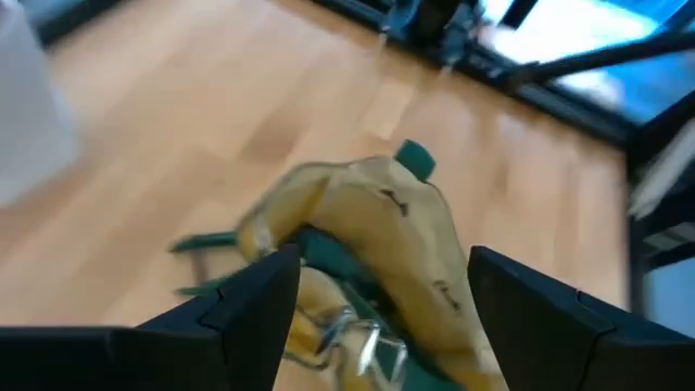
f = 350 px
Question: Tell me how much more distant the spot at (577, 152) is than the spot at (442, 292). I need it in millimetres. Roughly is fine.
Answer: 285 mm

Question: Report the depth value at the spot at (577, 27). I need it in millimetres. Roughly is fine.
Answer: 689 mm

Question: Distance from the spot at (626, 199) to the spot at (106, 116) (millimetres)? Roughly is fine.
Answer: 665 mm

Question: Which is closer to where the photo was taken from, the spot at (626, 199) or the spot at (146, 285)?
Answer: the spot at (146, 285)

